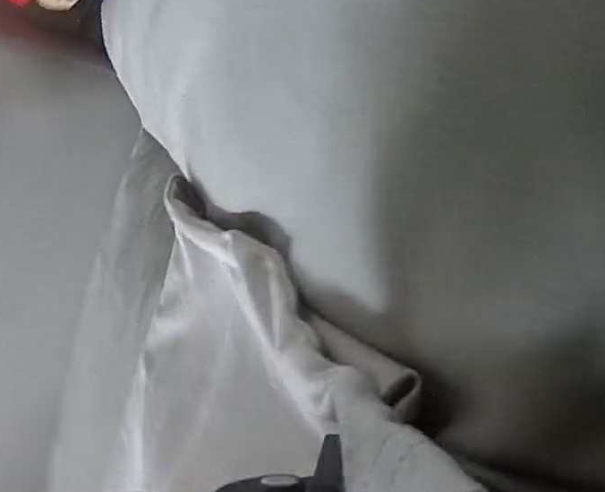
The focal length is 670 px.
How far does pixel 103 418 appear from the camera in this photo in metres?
0.458

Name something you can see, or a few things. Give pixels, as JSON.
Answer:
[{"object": "white garment", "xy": [219, 355]}]

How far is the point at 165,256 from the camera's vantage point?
1.362ft

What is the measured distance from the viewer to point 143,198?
503mm

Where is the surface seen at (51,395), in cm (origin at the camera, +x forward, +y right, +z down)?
(63.6, -25.9, 14.7)

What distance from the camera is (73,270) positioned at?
60.6cm

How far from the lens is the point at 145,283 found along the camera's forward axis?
434 millimetres

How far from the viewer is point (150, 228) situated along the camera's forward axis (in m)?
0.457

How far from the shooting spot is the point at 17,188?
1.942 ft

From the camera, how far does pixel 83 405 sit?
0.531 metres
